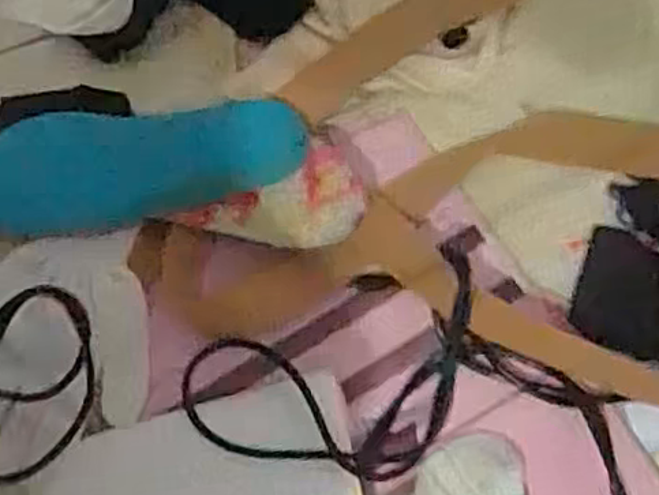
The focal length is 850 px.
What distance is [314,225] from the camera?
0.526 meters

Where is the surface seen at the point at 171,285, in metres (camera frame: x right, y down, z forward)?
(-0.102, 0.025, 0.552)

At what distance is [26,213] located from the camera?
0.570 meters

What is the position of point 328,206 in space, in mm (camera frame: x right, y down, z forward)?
(-1, -25, 527)

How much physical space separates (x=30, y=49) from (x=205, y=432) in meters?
0.305

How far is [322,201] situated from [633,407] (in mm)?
233

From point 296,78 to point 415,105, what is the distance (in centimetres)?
8.3

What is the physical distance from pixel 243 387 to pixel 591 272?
0.240 m

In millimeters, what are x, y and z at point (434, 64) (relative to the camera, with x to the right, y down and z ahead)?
(72, -125, 578)

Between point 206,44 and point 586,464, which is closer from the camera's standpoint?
point 586,464

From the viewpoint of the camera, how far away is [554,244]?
1.855 ft

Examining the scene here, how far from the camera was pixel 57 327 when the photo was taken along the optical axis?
0.577m

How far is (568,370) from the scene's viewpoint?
20.69 inches

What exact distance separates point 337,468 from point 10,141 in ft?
1.029

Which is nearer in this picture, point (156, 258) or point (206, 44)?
point (156, 258)

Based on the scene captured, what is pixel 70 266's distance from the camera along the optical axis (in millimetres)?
557

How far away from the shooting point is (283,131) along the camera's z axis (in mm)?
533

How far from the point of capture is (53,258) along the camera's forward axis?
55.8 cm

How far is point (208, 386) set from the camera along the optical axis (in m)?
0.539

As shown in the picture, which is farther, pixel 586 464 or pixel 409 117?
pixel 409 117

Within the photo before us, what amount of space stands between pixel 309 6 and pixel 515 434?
12.42 inches
